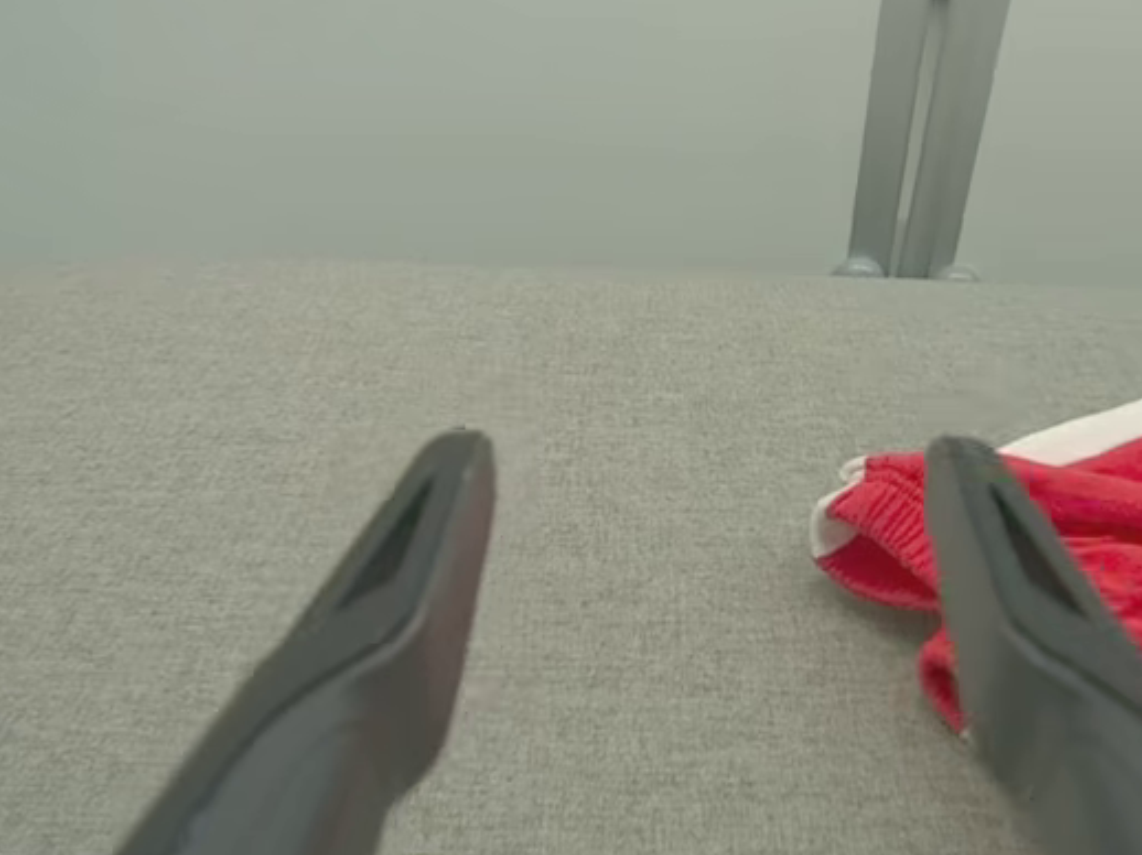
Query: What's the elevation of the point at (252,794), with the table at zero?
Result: 142 mm
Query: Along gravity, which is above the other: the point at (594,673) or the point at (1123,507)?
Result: the point at (1123,507)
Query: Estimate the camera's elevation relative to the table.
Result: 201 mm
